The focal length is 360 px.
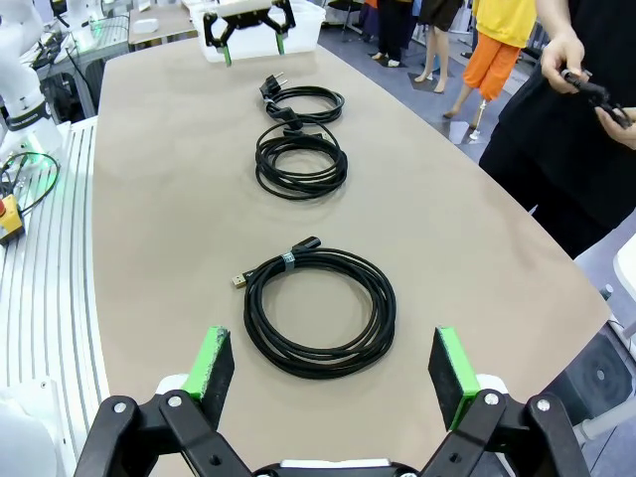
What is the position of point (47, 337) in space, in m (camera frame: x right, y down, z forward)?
(-0.445, 0.148, 0.456)

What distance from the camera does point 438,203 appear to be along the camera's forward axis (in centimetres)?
48.8

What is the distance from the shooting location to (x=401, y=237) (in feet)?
1.45

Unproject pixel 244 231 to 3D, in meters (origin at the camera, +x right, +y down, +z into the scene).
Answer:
(-0.091, -0.020, 0.434)

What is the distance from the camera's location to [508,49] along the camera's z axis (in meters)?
1.87

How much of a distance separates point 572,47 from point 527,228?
0.964ft

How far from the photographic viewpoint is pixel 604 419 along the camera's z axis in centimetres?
57.9

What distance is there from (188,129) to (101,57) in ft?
5.01

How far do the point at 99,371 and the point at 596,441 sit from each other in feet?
5.42

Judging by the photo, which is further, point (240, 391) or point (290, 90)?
point (290, 90)

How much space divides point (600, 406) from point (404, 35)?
3391mm

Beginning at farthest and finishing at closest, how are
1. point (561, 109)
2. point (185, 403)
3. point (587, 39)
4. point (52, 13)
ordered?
1. point (52, 13)
2. point (561, 109)
3. point (587, 39)
4. point (185, 403)

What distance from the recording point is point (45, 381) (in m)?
0.40

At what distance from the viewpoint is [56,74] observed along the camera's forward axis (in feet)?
4.50

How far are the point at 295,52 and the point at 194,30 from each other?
114.1 cm

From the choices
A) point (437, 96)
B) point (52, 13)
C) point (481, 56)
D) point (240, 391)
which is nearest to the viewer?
point (240, 391)

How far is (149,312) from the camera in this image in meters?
0.35

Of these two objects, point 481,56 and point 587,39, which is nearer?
point 587,39

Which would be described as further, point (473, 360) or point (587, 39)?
point (587, 39)

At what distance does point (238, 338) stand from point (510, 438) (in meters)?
0.29

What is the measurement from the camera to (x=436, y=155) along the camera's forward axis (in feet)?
1.86

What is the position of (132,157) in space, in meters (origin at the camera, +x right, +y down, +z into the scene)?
(-0.307, -0.147, 0.525)

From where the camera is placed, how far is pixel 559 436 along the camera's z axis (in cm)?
6.9
